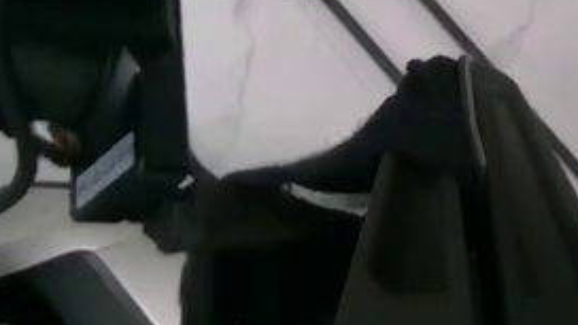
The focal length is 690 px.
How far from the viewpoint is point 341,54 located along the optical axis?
111.1 cm

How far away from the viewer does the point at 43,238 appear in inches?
28.38

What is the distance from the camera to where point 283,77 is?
1.085 meters

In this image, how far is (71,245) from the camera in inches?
28.41

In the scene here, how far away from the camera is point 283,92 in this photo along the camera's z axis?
107.8 centimetres

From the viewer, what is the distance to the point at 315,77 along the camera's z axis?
3.587 ft

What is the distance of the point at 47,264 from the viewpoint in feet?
2.366

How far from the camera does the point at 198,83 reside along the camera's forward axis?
1062mm
